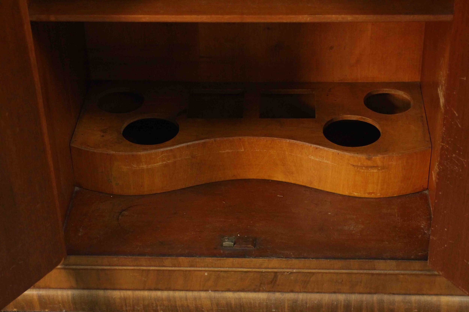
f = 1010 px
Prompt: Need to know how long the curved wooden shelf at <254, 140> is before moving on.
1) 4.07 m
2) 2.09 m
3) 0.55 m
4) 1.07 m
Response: 3) 0.55 m

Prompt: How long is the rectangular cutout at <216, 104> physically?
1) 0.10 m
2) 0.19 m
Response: 1) 0.10 m

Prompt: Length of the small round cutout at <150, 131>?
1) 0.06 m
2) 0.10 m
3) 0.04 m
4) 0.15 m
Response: 2) 0.10 m

